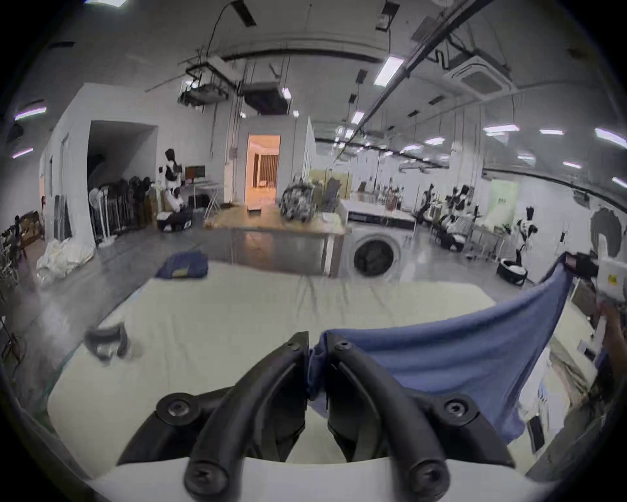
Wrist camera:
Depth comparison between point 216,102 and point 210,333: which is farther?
point 216,102

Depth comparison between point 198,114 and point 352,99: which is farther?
point 352,99

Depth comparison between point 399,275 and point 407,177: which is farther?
point 407,177

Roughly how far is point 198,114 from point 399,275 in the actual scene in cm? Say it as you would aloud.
six hundred forty-nine centimetres

